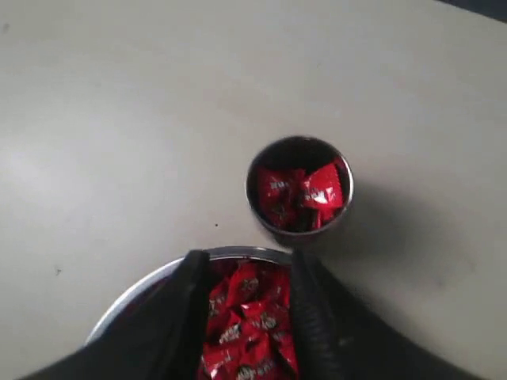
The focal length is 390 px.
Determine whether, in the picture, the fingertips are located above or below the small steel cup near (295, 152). below
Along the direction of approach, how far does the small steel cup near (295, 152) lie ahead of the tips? roughly 148 millimetres
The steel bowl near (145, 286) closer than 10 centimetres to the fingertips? no
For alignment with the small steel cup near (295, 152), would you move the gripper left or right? right
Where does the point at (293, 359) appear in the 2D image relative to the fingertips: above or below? below
